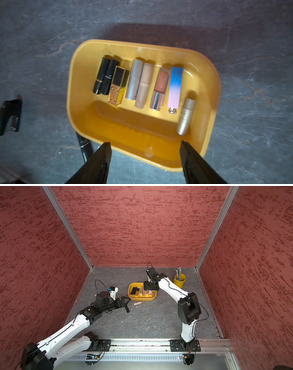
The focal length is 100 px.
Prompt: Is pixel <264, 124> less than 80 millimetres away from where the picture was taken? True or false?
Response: False

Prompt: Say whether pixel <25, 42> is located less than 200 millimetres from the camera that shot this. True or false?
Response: False

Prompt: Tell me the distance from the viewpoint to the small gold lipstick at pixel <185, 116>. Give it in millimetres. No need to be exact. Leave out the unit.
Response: 185

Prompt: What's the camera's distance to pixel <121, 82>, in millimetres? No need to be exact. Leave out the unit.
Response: 208

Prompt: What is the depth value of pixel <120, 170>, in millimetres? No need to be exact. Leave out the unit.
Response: 253

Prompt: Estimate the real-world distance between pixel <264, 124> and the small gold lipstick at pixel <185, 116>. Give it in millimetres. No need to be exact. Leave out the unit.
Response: 129

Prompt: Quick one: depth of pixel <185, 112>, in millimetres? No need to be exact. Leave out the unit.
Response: 185

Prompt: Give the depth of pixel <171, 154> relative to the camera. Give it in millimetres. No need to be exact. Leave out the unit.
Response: 171

